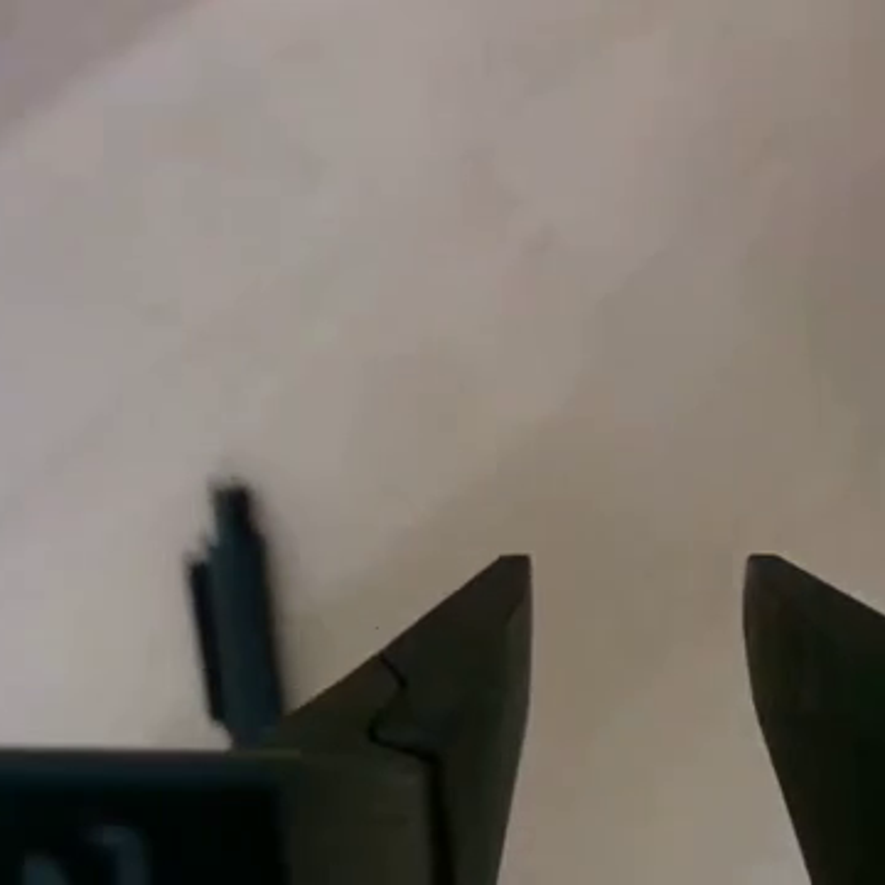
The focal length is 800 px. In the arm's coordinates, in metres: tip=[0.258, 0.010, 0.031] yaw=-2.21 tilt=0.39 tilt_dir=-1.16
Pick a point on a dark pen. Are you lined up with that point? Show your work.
Dark pen: pixel (237, 613)
Where the gripper would land: (557, 550)
Gap right in the picture ≈ -0.056 m
Gap up in the picture ≈ -0.010 m
Picture right, in the arm's axes = (cos(yaw), sin(yaw)) = (cos(-2.21), sin(-2.21)) = (-0.597, -0.803)
Picture up, in the arm's axes = (-sin(yaw), cos(yaw)) = (0.803, -0.597)
Move = gap right · picture right + gap up · picture up = -0.056 · (-0.597, -0.803) + (-0.010) · (0.803, -0.597) = (0.025, 0.051) m
Goal = tip + move = (0.258, 0.010) + (0.025, 0.051) = (0.283, 0.061) m
Length of the move = √(0.025² + 0.051²) = 0.057 m
Lined up (within 0.02 m)? 0.057 ≥ 0.02, so no
